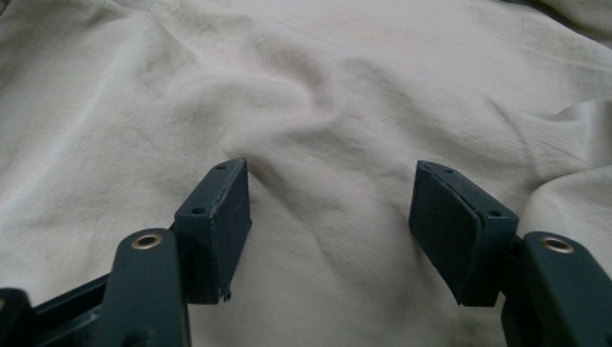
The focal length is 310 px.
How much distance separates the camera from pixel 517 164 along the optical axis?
0.477ft

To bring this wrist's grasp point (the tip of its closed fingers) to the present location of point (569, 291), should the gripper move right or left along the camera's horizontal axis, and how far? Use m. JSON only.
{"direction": "right", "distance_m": 0.038}

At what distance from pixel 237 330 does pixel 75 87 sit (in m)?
0.159

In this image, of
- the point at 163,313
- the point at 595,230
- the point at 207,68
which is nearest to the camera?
the point at 163,313

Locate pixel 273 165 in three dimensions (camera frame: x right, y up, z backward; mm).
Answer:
(-15, 4, -146)

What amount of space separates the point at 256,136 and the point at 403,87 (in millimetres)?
81

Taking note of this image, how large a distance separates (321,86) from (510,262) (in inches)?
4.93

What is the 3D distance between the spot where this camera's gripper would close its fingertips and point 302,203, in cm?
3.6

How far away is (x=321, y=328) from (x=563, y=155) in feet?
0.437

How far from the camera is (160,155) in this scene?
15.6 centimetres

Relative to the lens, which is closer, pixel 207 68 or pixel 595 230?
pixel 595 230

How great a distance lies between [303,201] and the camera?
14.6cm

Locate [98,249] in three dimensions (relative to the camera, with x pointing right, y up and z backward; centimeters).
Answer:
(-8.7, -3.2, -13.1)

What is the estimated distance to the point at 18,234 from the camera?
0.140 m

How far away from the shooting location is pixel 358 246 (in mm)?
135

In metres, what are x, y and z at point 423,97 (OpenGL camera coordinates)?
(0.061, 0.039, -0.160)

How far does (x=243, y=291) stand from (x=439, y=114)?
123mm

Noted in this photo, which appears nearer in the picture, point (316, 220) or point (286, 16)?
point (316, 220)

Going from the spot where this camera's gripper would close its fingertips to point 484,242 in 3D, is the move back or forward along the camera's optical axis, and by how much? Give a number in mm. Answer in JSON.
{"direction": "back", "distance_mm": 40}

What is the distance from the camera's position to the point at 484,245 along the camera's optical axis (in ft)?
0.238

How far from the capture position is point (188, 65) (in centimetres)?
18.2

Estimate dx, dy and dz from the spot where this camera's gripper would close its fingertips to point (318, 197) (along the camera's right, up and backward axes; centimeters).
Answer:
(-0.3, -0.5, -3.2)

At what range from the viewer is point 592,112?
0.501ft

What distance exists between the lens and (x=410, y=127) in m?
0.160

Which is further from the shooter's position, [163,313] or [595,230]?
[595,230]

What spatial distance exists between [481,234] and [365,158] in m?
0.083

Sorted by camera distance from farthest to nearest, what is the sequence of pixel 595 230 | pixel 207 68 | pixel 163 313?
pixel 207 68 > pixel 595 230 > pixel 163 313
